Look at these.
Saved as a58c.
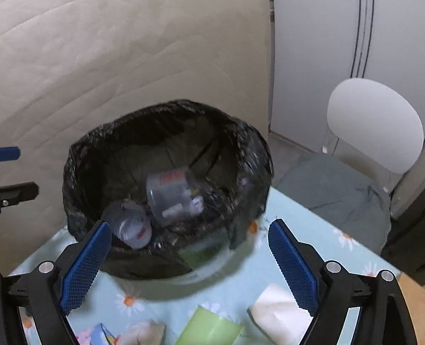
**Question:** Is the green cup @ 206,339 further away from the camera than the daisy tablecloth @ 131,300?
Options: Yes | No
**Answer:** No

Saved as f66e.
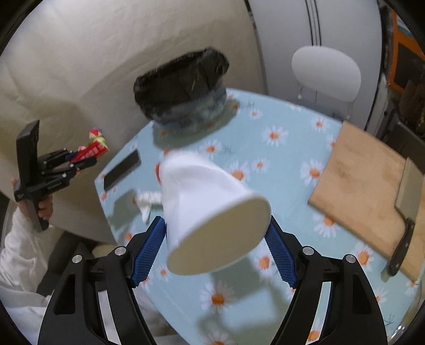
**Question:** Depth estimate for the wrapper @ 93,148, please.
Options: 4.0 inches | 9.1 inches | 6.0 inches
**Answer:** 9.1 inches

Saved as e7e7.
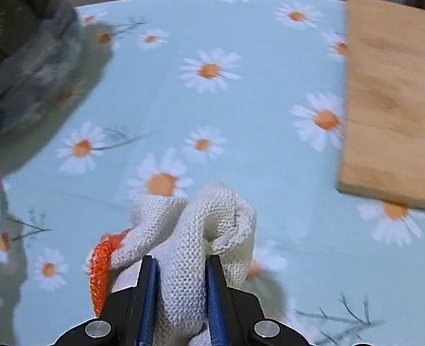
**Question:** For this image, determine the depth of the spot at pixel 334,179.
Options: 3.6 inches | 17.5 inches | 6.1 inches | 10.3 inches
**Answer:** 10.3 inches

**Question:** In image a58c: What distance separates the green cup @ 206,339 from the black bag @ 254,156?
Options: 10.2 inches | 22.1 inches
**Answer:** 10.2 inches

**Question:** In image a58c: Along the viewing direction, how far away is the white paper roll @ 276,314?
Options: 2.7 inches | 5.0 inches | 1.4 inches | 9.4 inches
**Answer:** 9.4 inches

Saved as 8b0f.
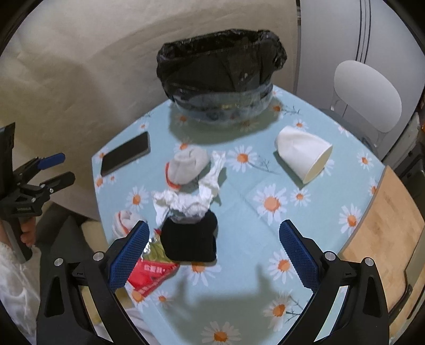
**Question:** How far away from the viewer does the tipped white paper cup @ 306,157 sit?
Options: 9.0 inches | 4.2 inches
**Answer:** 9.0 inches

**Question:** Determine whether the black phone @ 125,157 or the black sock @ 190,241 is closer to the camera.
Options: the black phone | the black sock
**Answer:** the black sock

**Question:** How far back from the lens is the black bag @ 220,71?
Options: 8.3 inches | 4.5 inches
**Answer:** 8.3 inches

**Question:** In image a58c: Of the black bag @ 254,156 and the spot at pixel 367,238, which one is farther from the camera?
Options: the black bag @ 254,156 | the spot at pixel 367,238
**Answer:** the spot at pixel 367,238

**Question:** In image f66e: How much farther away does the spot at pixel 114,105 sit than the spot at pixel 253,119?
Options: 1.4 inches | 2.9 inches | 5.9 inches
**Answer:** 2.9 inches

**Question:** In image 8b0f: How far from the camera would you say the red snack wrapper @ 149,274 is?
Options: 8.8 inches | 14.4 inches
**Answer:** 8.8 inches

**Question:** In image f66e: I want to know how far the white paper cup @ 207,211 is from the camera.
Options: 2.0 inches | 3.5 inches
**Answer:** 3.5 inches

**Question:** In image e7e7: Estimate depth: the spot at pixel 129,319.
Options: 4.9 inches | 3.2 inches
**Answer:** 3.2 inches

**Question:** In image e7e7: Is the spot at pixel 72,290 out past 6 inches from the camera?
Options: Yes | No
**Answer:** Yes

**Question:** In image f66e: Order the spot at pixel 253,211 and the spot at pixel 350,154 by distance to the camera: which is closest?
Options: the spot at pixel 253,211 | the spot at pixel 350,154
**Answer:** the spot at pixel 253,211

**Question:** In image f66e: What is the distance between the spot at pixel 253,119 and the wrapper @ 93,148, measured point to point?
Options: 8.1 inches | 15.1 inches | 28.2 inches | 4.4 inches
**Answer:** 15.1 inches

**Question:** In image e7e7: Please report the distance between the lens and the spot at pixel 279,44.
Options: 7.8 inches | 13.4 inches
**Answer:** 13.4 inches

